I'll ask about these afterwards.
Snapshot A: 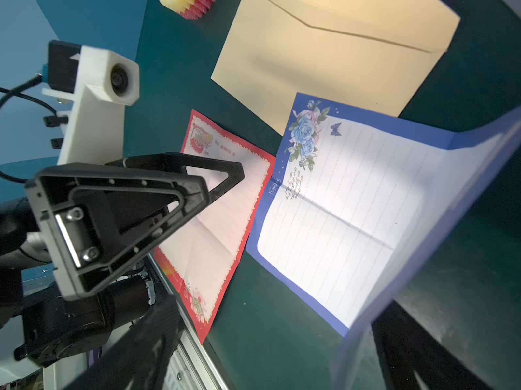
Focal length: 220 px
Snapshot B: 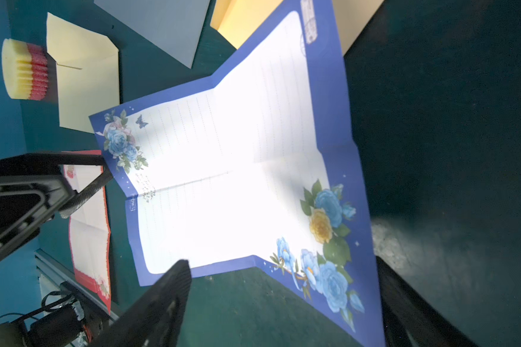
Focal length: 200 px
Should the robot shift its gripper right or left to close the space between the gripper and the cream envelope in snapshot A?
right
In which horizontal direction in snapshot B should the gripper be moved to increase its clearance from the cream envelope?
right
